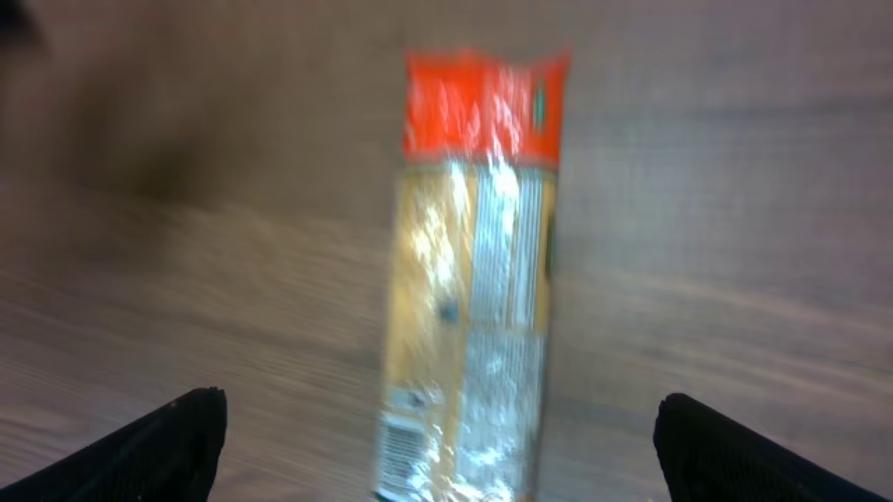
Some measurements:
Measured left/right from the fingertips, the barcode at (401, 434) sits 2 cm left.
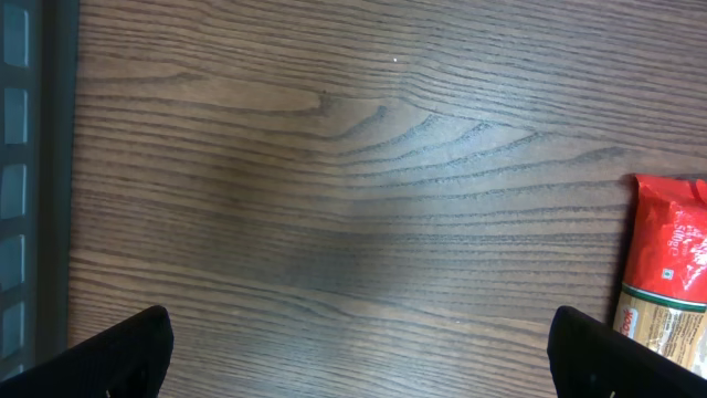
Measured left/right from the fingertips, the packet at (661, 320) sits 17 cm right.
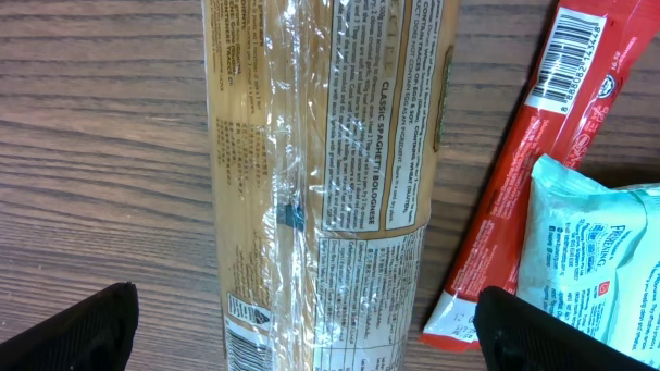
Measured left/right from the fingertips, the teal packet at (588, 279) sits 10 cm right.
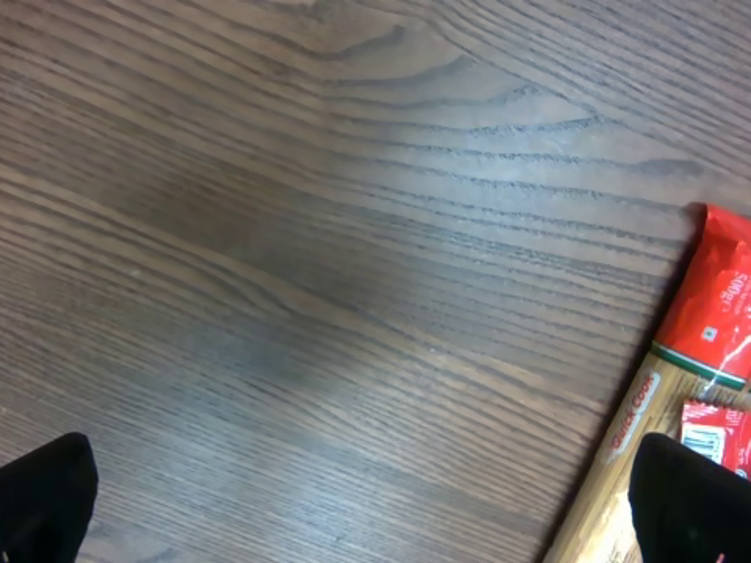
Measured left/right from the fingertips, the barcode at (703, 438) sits 15 cm right.
